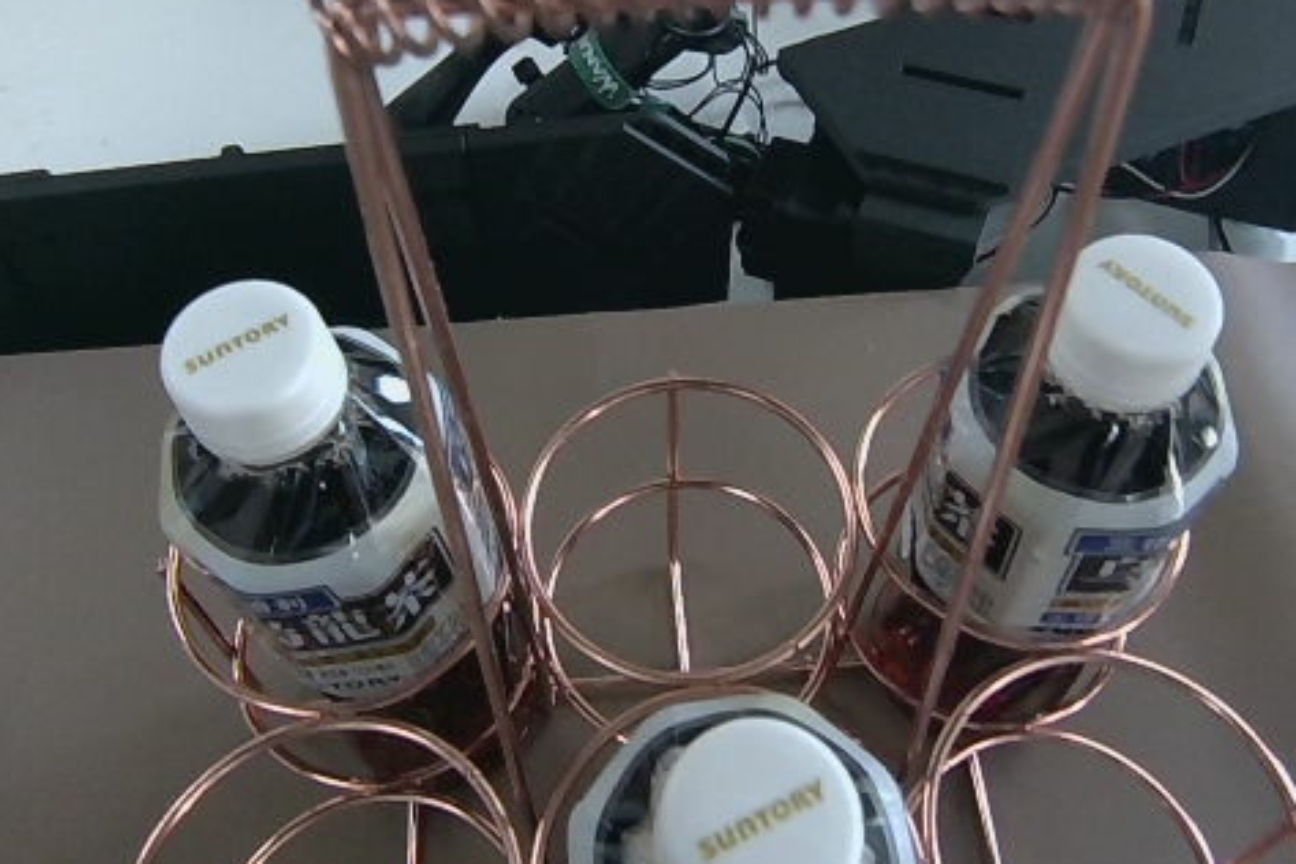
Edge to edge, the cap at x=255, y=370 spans 1.2 inches.
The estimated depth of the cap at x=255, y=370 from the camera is 8.9 inches.
